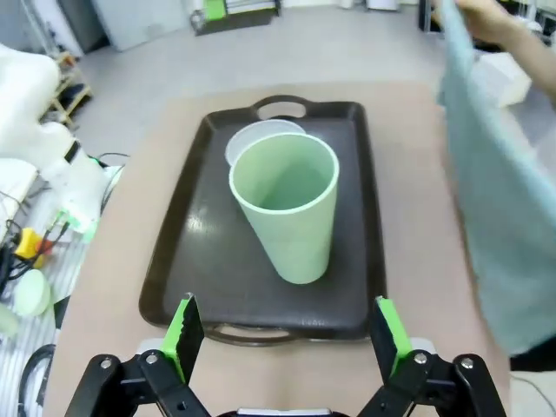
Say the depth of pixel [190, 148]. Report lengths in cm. 49 cm
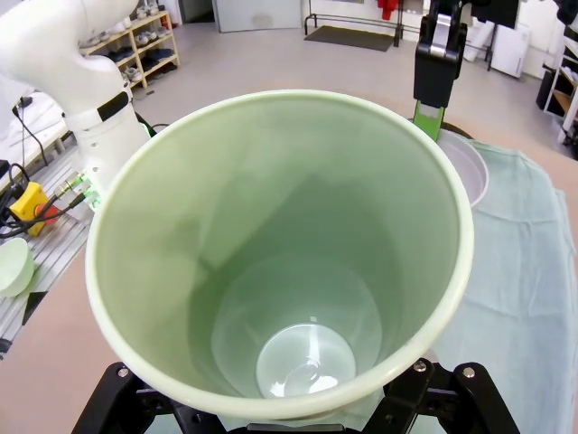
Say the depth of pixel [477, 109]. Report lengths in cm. 208 cm
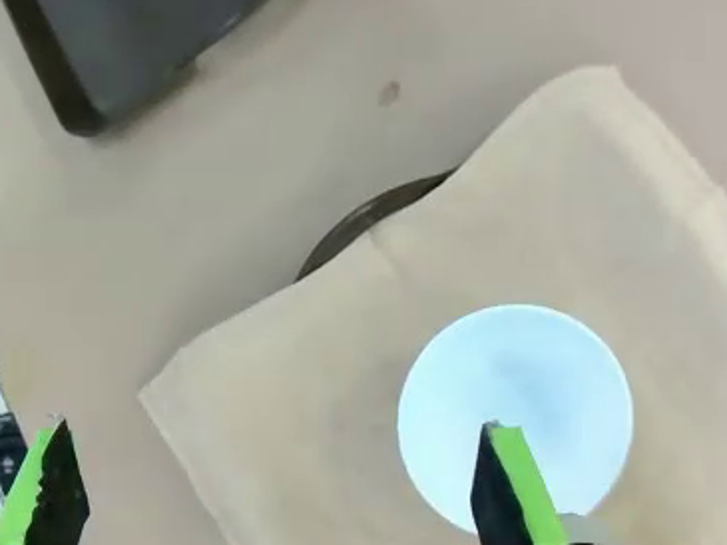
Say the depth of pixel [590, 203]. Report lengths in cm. 38 cm
